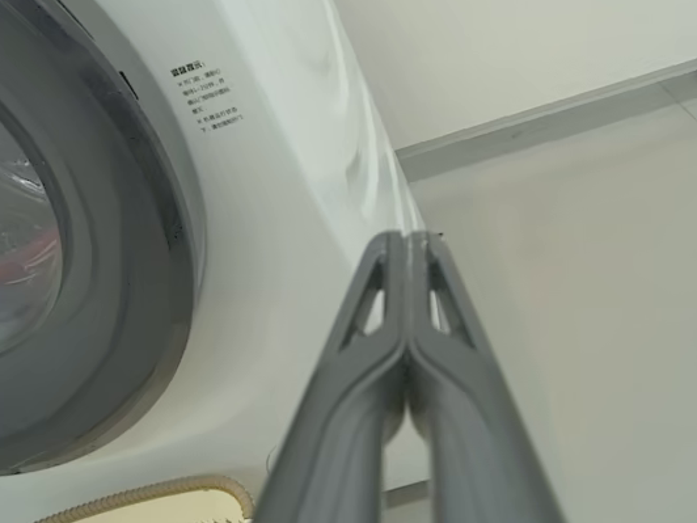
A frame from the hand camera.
the spot at 473,239 depth from viewpoint:
0.906 m
farther from viewpoint the spot at 467,9 vs the spot at 304,105:
the spot at 467,9
the spot at 125,511 depth estimate:
0.577 m
sensor-to-spot at 254,317 distance:
0.480 m
proximity winner the spot at 3,46 vs the spot at 236,270:
the spot at 3,46
